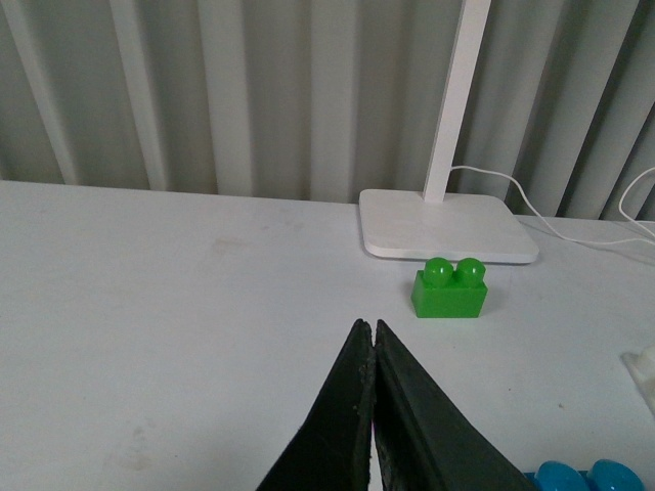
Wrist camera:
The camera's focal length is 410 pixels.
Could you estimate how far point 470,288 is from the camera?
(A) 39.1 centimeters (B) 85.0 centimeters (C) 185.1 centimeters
(A)
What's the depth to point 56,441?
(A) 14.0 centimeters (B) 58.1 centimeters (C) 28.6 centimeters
(C)
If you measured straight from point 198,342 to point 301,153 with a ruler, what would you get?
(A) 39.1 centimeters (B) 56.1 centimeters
(A)
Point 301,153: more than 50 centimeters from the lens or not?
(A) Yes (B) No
(A)
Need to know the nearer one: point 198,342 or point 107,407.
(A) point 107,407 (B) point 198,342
(A)
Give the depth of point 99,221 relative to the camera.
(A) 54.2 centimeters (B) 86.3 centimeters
(A)
